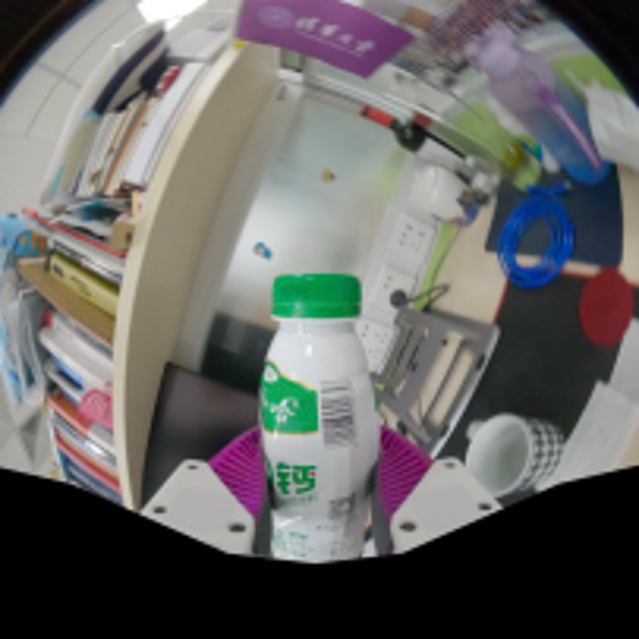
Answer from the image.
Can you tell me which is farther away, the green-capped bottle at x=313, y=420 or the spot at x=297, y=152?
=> spot at x=297, y=152
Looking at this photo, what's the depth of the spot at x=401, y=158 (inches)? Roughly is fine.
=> 20
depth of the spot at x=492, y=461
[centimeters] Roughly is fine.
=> 20
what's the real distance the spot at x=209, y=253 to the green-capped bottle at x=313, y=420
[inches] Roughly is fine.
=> 20
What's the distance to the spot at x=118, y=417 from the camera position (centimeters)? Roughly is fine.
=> 32
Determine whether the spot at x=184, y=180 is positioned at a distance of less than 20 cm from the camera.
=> No.
